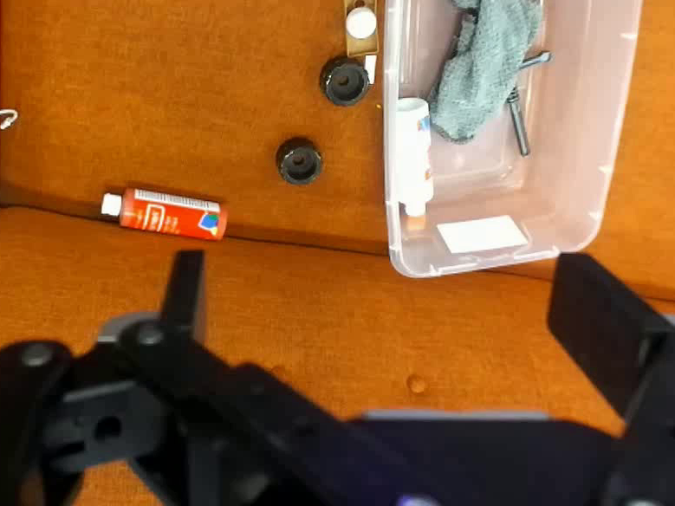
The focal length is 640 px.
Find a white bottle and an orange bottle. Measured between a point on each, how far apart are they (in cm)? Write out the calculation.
White bottle: pixel (412, 108), depth ≈ 79.4 cm
Orange bottle: pixel (158, 212), depth ≈ 87.6 cm
Offset across the image ≈ 35.7 cm
Depth offset = 87.6 - 79.4 = 8.2 cm
Distance = √(offset across the image² + depth offset²) = √(35.7² + 8.2²) = 36.6 cm
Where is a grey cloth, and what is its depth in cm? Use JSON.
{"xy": [501, 19], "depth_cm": 74.6}
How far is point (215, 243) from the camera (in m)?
0.91
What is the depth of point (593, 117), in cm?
75.2
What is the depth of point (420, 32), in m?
0.81
